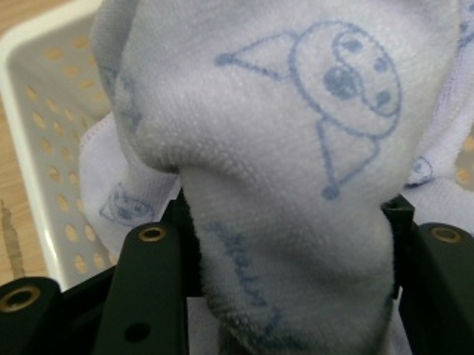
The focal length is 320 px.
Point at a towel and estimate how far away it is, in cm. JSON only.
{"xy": [277, 96], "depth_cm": 6.0}
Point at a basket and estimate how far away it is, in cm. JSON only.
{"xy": [55, 99], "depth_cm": 17.9}
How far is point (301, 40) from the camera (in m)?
0.061
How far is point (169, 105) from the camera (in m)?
0.063
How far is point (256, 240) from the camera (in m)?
0.067
